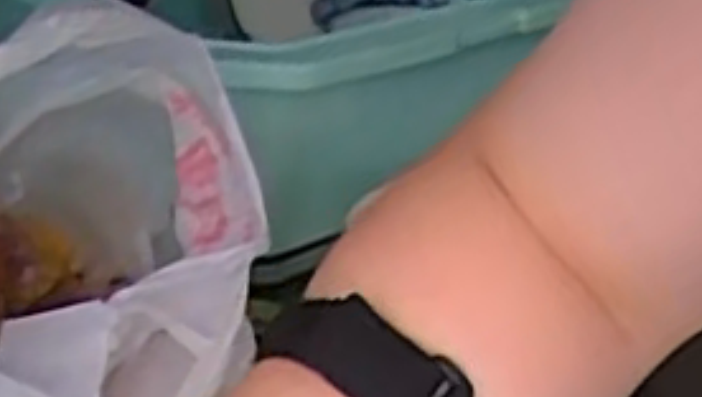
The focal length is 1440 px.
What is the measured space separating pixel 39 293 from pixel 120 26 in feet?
0.45

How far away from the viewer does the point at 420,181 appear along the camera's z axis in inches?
15.76

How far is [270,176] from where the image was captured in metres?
0.82

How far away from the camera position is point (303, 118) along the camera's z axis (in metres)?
0.81

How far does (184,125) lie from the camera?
0.73 m

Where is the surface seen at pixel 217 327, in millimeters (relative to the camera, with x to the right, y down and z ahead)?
(-63, 60, 678)

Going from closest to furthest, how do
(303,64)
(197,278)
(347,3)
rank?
(197,278) < (303,64) < (347,3)

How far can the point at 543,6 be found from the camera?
92.8cm

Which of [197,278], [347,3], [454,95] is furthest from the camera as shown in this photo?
[347,3]

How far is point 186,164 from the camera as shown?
733 mm

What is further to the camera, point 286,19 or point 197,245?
point 286,19

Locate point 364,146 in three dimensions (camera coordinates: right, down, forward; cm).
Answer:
(0.8, -3.1, 86.0)

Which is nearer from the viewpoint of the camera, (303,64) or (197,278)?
(197,278)

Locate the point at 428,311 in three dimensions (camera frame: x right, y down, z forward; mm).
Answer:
(20, 30, 381)

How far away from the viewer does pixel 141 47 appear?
679 millimetres

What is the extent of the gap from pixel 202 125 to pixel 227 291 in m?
0.09

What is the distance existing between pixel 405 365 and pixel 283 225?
1.588ft

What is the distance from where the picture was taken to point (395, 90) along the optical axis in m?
0.85

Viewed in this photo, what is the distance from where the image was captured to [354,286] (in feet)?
1.26

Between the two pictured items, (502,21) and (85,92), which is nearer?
(85,92)

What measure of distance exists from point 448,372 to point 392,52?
0.48m

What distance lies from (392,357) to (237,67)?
419 millimetres

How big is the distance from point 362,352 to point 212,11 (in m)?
0.77
